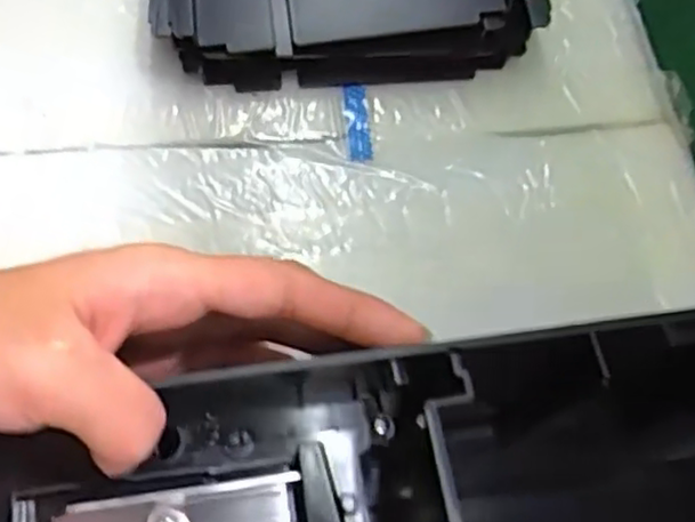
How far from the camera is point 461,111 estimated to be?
410 mm

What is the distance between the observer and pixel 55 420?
189 millimetres

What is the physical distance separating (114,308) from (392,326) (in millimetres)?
79

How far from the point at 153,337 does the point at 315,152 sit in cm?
17.9

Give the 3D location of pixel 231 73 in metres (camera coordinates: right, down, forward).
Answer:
(-0.062, -0.101, 0.394)

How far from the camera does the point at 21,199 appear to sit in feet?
1.256

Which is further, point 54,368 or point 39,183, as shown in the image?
point 39,183

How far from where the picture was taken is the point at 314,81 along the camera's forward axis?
40.0 cm

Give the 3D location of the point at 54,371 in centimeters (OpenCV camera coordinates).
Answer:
(-7.3, 2.8, 18.3)

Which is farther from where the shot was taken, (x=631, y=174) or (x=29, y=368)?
(x=631, y=174)

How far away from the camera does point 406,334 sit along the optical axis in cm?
22.4

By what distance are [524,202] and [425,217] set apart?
5.1 cm

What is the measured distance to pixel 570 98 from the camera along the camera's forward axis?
1.352 feet

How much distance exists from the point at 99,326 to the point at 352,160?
8.35 inches

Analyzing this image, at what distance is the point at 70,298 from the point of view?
0.201 metres

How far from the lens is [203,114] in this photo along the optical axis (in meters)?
0.396

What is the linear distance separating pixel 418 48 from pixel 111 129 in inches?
6.69

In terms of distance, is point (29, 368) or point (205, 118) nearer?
point (29, 368)

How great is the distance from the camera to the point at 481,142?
1.317 feet

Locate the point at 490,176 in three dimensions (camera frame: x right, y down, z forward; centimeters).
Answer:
(7.2, -4.4, 39.4)
